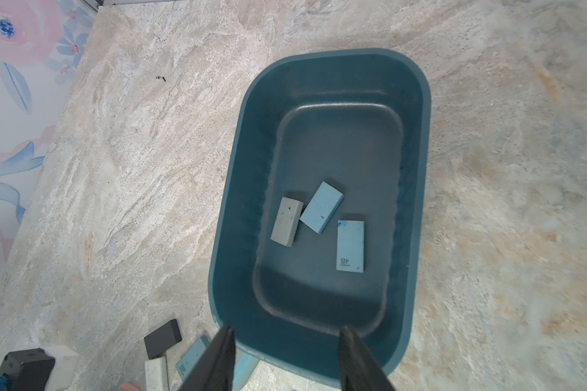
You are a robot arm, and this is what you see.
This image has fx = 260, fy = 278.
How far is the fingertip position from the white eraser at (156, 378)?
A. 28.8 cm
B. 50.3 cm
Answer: A
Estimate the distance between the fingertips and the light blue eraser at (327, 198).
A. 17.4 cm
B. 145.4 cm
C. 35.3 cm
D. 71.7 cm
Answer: A
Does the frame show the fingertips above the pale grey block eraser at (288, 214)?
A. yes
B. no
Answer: B
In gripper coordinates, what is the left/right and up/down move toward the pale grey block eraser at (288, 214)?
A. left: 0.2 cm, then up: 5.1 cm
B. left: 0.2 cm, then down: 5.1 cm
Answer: B
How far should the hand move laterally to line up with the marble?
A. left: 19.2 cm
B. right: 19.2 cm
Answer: B
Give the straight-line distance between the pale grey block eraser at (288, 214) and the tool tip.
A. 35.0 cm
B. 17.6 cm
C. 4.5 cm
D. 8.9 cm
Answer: B
